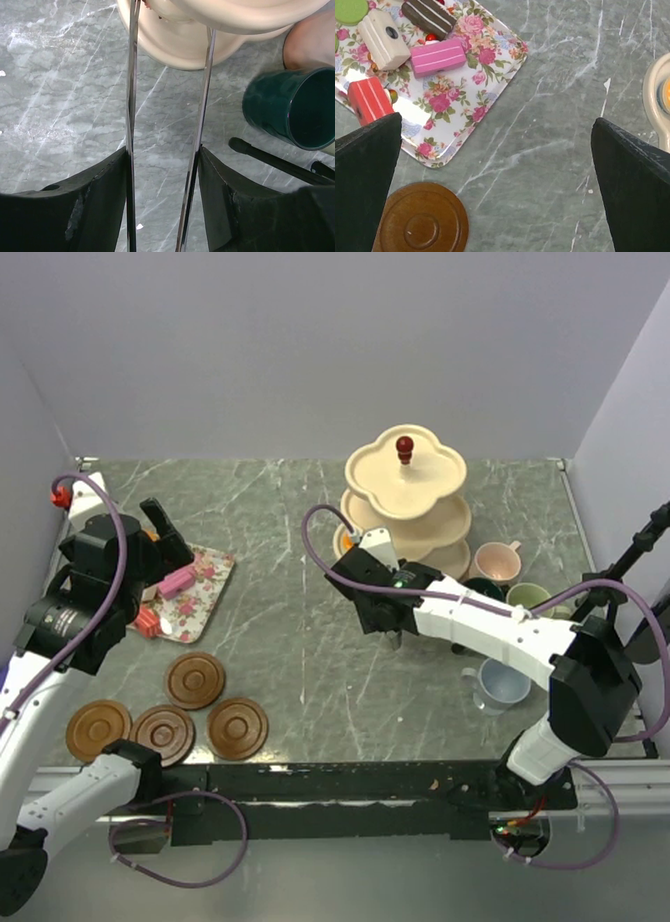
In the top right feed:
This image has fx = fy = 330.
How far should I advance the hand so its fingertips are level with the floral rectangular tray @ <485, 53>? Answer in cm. about 24.1 cm
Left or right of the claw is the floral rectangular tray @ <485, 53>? left
